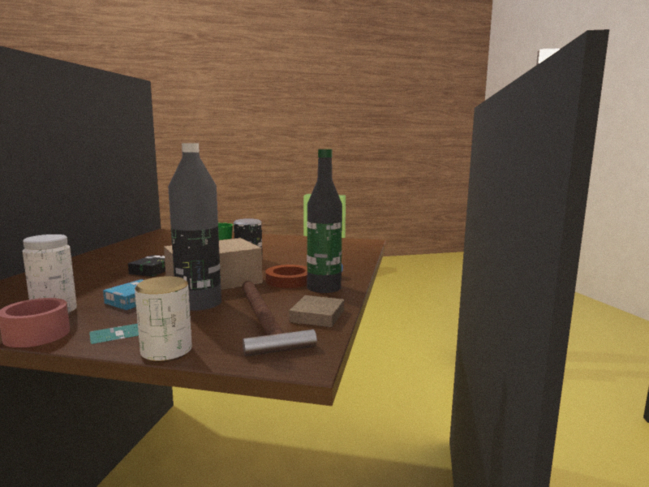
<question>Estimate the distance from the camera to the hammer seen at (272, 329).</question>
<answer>Somewhere near 716 mm.</answer>
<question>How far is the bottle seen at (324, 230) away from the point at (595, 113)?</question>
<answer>I get 565 mm.</answer>
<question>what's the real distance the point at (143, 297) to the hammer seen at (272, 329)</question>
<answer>My estimate is 199 mm.</answer>
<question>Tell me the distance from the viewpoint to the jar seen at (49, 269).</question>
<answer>That's 798 mm.</answer>
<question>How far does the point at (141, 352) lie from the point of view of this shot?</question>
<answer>I'd estimate 665 mm.</answer>
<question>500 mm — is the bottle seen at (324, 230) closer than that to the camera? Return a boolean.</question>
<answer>false</answer>
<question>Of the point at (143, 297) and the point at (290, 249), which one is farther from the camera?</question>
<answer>That would be the point at (290, 249).</answer>
